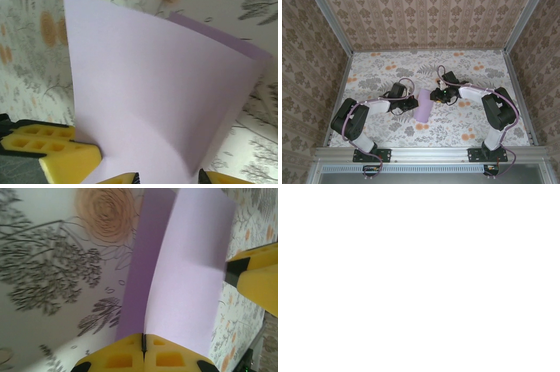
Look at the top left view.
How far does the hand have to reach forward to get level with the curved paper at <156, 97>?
The axial distance from the jaws to the curved paper at <156, 97> is 0.055 m.
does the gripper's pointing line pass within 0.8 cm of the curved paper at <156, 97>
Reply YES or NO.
NO
